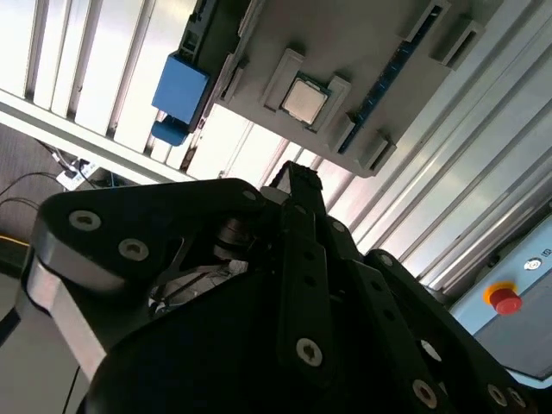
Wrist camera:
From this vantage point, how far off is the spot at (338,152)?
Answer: 0.318 metres
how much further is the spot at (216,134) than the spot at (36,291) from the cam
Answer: 0.268 metres
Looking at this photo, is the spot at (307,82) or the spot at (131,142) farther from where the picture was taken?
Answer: the spot at (131,142)
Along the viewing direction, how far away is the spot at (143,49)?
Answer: 0.305 metres
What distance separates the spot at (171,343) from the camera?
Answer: 0.061 metres
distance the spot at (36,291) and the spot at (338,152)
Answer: 0.276 metres
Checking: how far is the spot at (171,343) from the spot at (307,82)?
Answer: 0.278 metres
